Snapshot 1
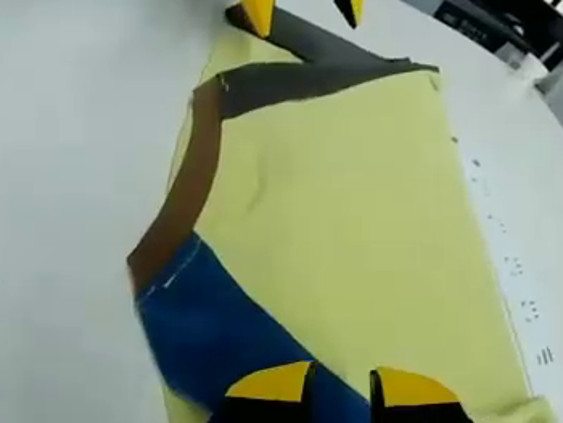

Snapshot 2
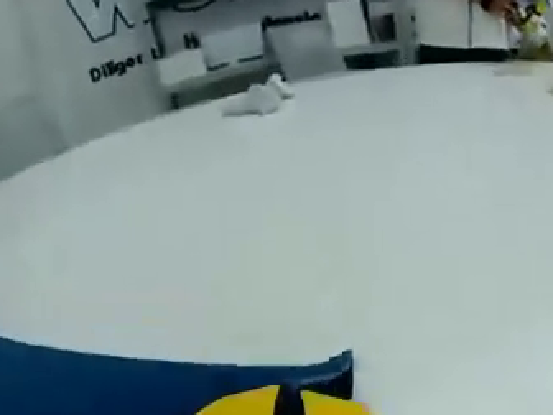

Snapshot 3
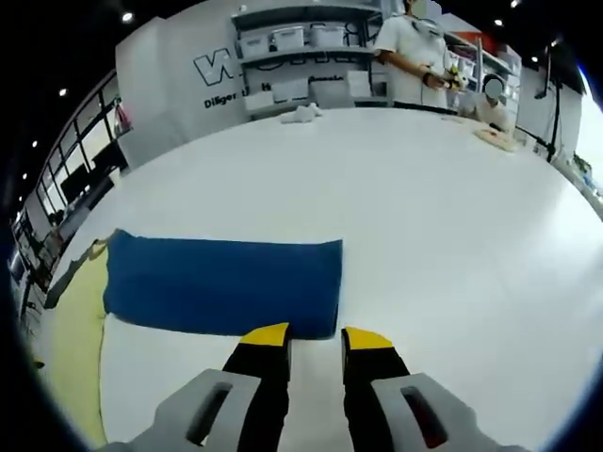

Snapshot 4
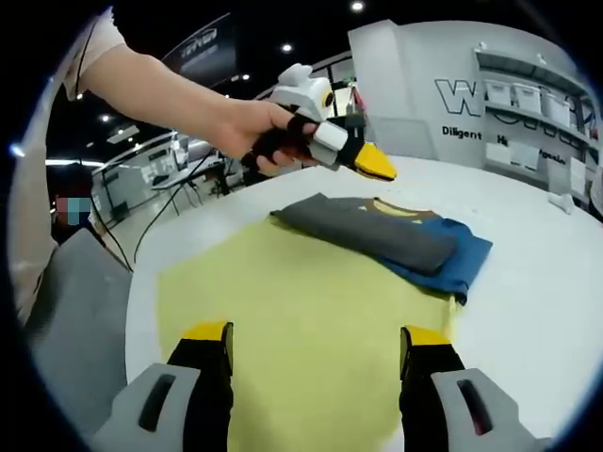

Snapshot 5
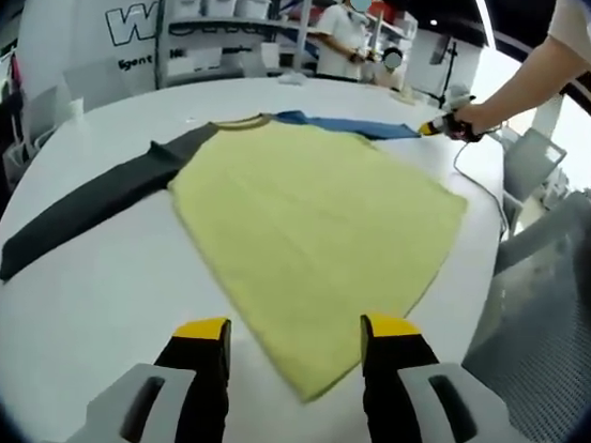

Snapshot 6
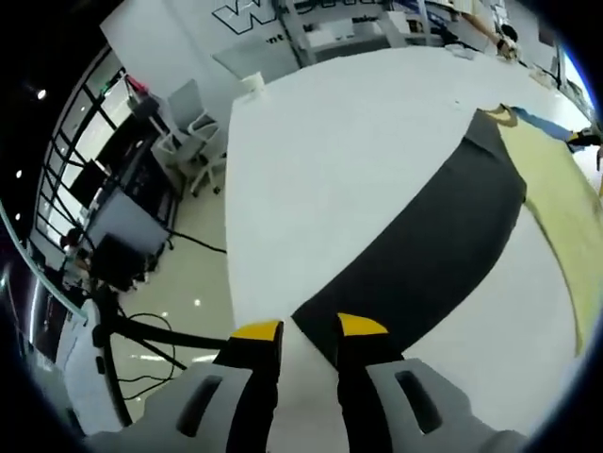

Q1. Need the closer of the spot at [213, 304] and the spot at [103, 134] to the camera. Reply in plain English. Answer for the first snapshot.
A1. The spot at [213, 304].

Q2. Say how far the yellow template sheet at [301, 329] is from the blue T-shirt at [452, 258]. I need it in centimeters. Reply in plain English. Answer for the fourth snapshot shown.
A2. Estimated: 18.7cm.

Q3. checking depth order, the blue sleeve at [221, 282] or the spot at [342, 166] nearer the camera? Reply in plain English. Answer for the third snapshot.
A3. That's the blue sleeve at [221, 282].

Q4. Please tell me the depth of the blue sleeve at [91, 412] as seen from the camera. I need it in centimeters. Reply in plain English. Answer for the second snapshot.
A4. The depth is 17.7cm.

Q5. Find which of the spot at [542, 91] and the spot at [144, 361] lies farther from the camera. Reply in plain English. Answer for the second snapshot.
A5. the spot at [542, 91]

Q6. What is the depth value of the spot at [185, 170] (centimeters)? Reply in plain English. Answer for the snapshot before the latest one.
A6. Depth: 26.8cm.

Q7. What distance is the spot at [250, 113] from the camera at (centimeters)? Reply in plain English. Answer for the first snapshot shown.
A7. 22.1cm, roughly.

